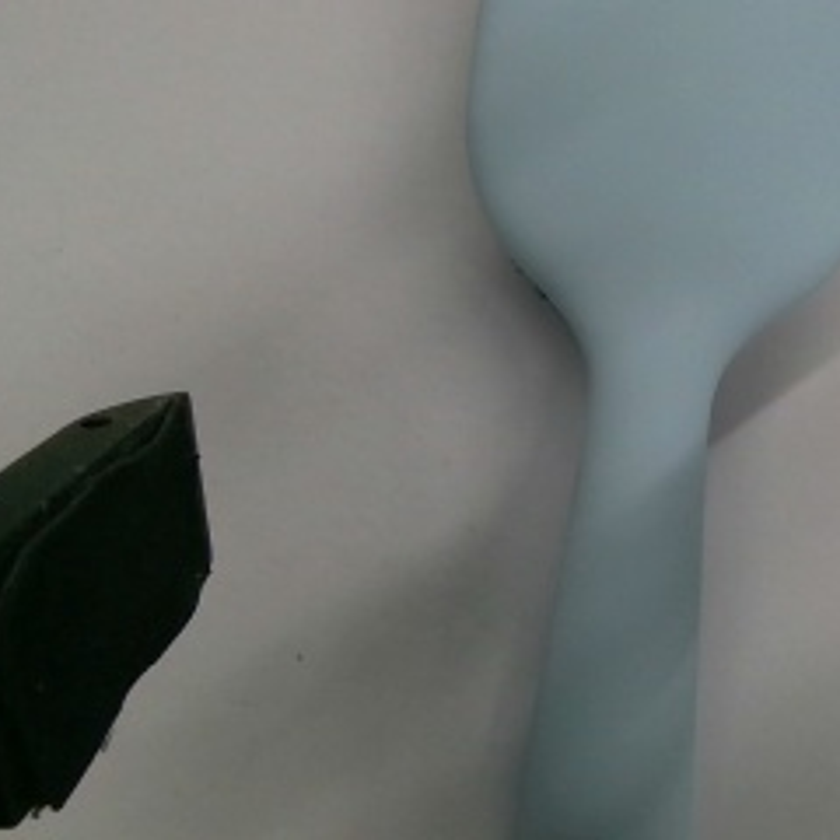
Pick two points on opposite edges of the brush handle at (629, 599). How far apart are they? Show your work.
True size ≈ 2.2 cm
Endpoints: (559, 595), (699, 603)
Apparent size = √((699 - 559)² + (603 - 595)²) = 140 px
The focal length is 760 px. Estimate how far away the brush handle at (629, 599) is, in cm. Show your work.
Depth = focal length × true size / apparent size = 760 × 2.2 / 140 = 11.9 cm
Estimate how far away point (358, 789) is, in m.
0.139
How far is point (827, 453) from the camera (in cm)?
15.2
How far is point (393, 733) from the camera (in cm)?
14.1
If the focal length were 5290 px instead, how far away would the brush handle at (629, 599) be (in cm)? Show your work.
Depth = focal length × true size / apparent size = 5290 × 2.2 / 140 = 83.1 cm
